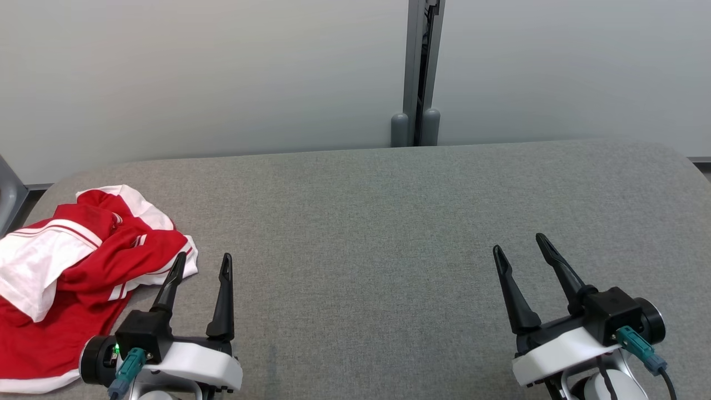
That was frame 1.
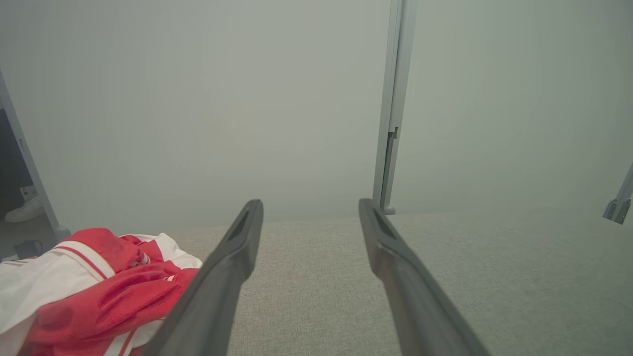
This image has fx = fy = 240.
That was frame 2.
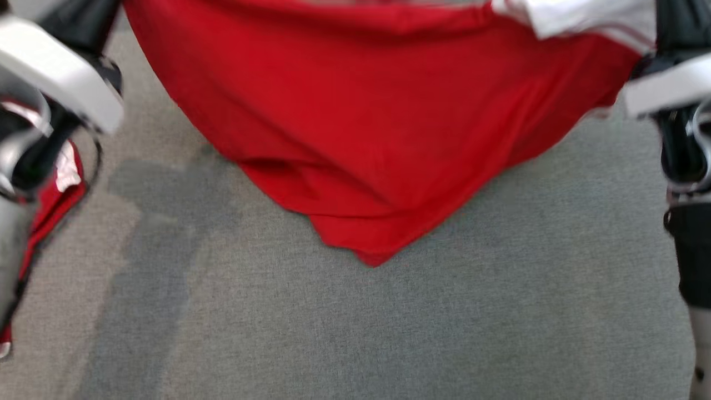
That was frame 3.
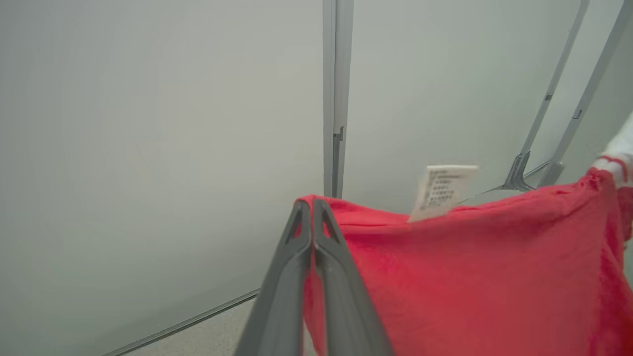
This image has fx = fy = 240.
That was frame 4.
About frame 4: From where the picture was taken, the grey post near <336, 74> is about 524 mm away.
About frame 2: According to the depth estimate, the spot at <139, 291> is 212 mm from the camera.
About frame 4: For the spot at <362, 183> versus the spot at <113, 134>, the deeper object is the spot at <362, 183>.
